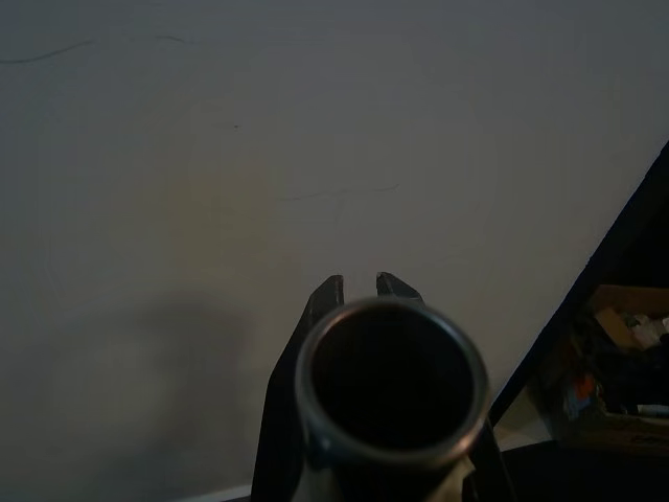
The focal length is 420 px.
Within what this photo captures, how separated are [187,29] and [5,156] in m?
0.14

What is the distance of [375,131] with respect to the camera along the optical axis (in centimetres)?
28.9

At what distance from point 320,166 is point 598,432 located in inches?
31.56

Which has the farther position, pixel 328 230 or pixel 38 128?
pixel 328 230

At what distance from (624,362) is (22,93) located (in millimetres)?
1005

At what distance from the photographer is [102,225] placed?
300 millimetres

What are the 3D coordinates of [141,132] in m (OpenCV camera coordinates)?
(-0.120, -0.075, 0.259)

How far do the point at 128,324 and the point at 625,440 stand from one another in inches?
35.34

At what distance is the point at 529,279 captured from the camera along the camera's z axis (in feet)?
1.45

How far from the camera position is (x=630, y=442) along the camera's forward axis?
0.79 metres

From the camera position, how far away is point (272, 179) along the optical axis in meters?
0.30

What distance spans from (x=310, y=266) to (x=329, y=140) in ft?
0.39

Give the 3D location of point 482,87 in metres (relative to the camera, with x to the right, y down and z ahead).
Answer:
(0.100, -0.112, 0.281)

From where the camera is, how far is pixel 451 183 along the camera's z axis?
1.094 ft

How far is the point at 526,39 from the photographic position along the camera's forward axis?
0.26 m

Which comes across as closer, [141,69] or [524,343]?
[141,69]

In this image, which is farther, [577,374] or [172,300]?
[577,374]

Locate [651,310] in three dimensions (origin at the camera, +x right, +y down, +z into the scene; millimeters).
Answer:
(661, 119, 859)

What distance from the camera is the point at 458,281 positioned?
42.4cm

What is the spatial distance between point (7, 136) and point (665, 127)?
46.0cm

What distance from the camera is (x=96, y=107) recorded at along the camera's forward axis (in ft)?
0.80

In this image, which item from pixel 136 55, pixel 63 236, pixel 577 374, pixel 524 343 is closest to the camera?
pixel 136 55

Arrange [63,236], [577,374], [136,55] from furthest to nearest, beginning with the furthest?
1. [577,374]
2. [63,236]
3. [136,55]
